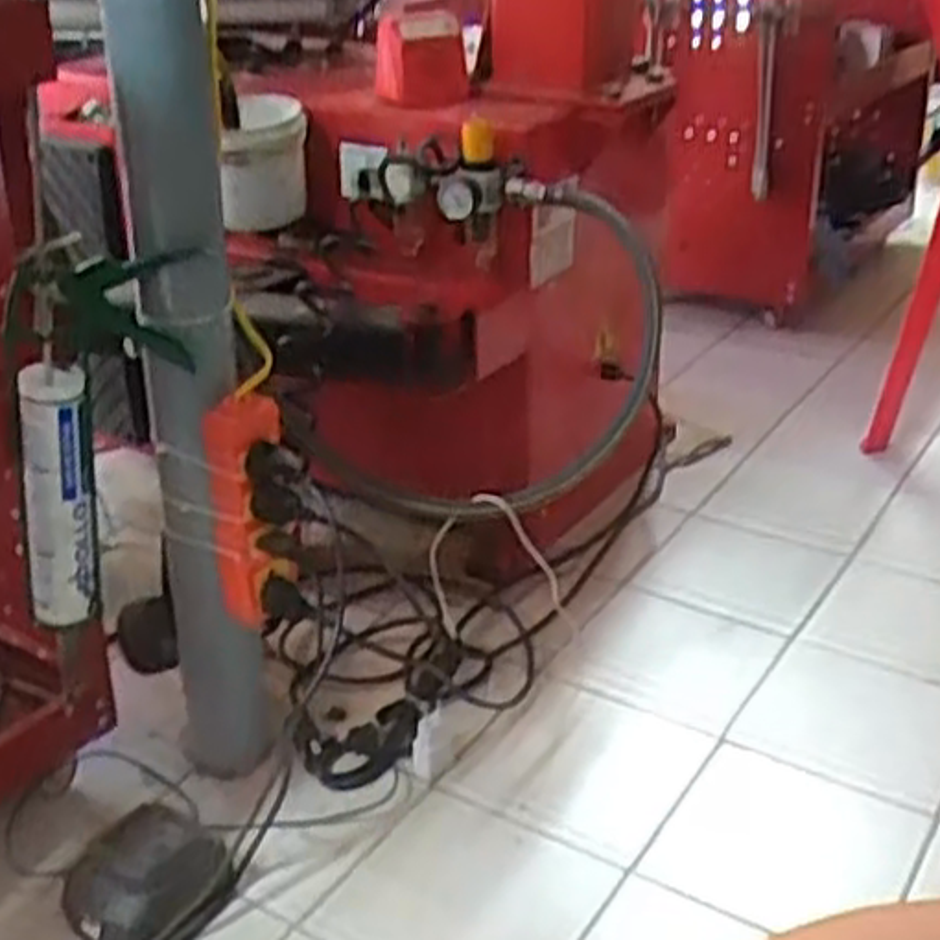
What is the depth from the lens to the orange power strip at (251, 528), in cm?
107.6
